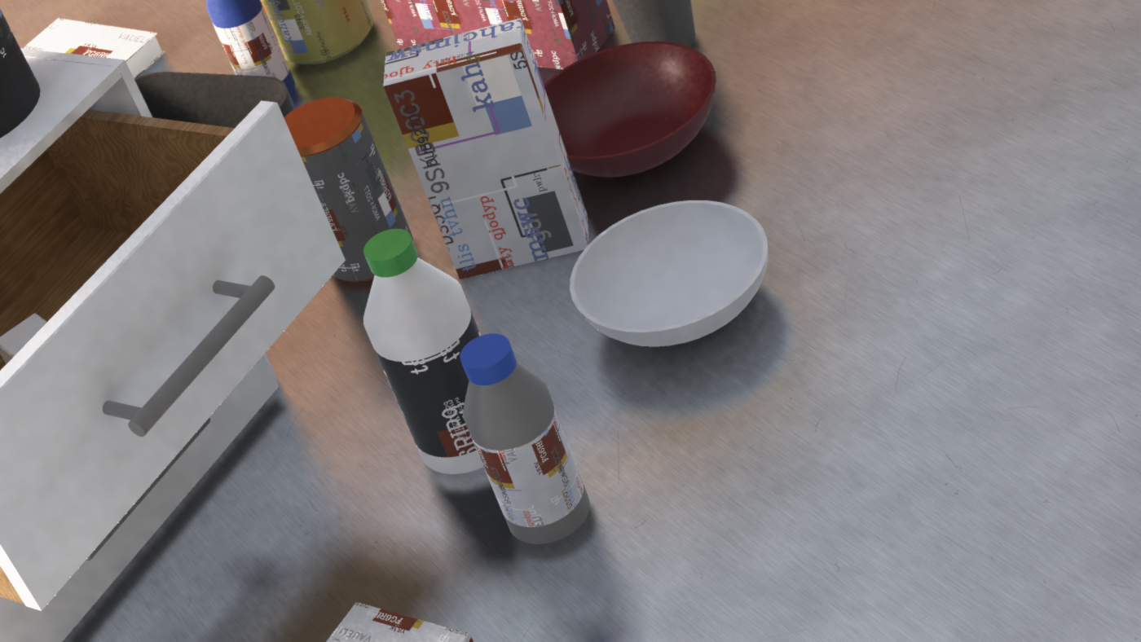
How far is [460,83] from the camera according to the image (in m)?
1.422

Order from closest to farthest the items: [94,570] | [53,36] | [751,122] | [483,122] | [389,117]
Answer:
[94,570]
[483,122]
[751,122]
[389,117]
[53,36]

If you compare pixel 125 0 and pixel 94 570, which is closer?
pixel 94 570

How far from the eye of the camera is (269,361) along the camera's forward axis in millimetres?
1479

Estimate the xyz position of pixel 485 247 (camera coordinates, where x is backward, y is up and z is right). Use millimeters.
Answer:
(-1507, 51, -59)

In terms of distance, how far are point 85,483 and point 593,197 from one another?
20.01 inches

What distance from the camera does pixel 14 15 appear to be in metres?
2.036

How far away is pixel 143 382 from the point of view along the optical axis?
1.198 metres

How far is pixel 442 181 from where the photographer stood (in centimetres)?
147.1

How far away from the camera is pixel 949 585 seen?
3.897 feet

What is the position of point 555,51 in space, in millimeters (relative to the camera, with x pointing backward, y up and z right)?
(-1690, 210, -12)

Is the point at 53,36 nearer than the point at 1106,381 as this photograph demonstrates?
No

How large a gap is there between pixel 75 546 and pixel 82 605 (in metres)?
0.186

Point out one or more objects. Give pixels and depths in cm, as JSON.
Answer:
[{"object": "can", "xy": [346, 178], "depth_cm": 149.7}, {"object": "bottle", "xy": [522, 443], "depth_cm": 124.9}]

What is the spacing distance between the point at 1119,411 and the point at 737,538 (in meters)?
0.233

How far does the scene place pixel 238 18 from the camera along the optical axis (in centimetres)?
173.0

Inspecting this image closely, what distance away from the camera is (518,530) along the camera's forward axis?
1.300 meters

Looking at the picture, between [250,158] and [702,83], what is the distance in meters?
0.444
